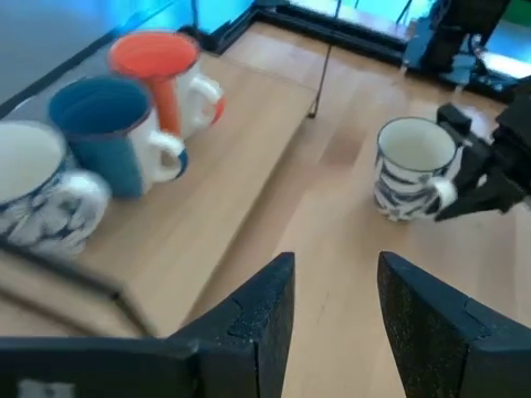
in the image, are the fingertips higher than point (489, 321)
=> Yes.
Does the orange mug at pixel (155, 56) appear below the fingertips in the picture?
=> No.
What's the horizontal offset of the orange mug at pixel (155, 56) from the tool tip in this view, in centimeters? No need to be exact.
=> About 17 centimeters left, I think.
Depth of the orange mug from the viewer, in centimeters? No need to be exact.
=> Depth: 38 centimeters.
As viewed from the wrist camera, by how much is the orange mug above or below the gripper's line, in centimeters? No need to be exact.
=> Roughly 7 centimeters up.
